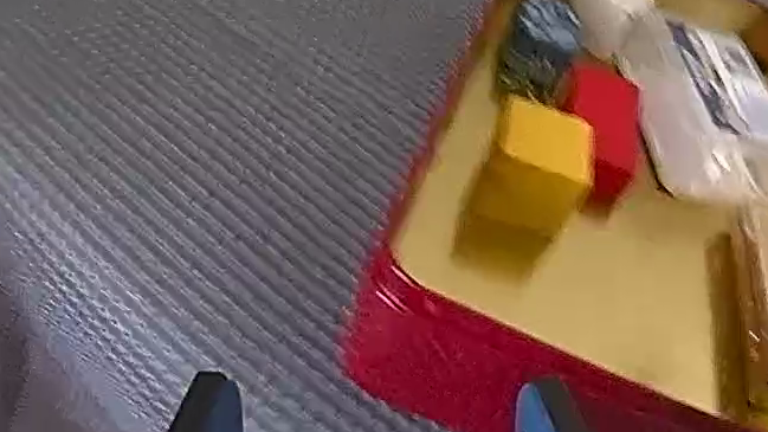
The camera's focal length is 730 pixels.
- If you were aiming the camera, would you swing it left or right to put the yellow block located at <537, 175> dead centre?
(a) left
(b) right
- (b) right
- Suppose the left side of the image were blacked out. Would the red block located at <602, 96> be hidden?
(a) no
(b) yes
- (a) no
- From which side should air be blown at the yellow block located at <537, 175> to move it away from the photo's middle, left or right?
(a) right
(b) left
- (b) left
